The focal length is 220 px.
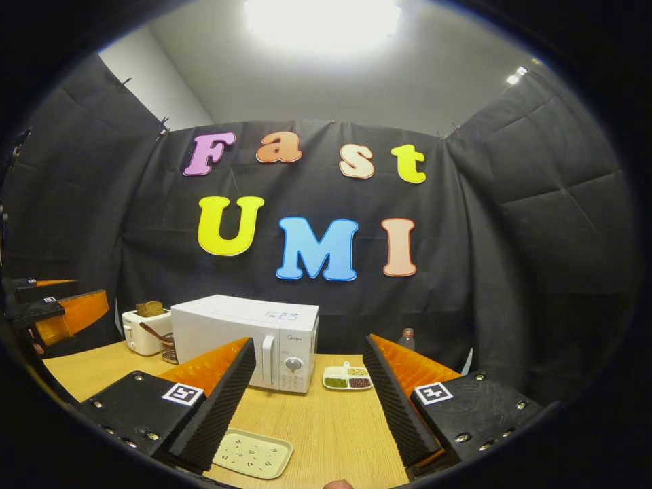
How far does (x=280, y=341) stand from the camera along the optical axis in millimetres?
450

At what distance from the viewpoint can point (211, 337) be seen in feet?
1.46

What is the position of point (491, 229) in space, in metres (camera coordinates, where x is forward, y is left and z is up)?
(0.705, -0.681, 0.072)

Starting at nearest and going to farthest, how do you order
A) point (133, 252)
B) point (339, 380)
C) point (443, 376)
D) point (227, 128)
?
point (443, 376)
point (339, 380)
point (133, 252)
point (227, 128)

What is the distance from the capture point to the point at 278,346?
0.45 m

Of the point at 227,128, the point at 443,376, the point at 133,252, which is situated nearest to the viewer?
the point at 443,376

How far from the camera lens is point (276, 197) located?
0.95 meters

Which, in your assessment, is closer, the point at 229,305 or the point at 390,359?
the point at 390,359

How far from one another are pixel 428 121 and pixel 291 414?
110.92 inches

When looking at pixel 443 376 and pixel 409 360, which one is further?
pixel 409 360

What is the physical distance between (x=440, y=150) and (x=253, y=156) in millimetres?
1063

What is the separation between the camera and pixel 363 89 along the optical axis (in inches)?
64.04

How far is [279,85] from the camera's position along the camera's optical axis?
161.3 cm

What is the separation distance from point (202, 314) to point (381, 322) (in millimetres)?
702

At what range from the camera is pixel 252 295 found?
2.852ft

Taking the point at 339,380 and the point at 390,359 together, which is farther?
the point at 339,380

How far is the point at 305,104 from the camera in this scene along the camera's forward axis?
6.262 ft

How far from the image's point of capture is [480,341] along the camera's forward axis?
615mm

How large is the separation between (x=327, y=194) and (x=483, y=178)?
73.0 centimetres

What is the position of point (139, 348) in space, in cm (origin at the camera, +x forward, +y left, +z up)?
(42.4, 58.9, -38.0)

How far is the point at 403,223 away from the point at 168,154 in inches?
54.89

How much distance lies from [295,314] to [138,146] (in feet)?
4.64

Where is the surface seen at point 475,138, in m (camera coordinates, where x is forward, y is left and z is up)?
(0.748, -0.730, 0.575)
